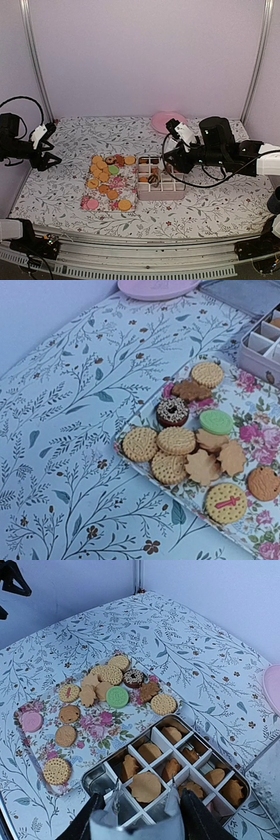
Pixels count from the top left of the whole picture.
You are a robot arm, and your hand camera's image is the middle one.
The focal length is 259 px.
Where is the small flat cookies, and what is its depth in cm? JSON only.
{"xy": [177, 440], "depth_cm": 31.0}
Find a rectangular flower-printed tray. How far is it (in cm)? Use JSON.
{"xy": [268, 442], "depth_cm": 32.2}
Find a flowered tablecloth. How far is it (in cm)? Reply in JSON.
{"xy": [48, 453], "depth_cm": 34.8}
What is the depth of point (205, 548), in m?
0.278
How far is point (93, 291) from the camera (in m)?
0.495
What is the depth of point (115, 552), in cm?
28.4
